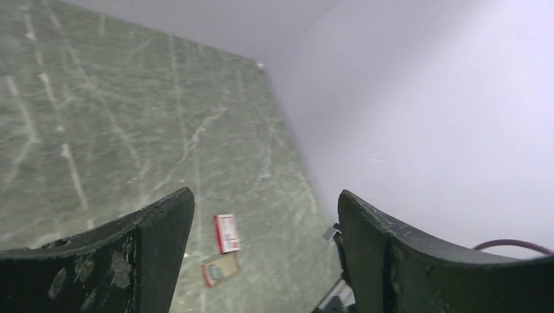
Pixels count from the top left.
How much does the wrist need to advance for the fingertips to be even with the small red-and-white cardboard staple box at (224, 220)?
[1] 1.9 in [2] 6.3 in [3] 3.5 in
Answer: [2]
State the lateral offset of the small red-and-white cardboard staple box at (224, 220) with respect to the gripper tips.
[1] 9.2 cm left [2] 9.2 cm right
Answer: [1]
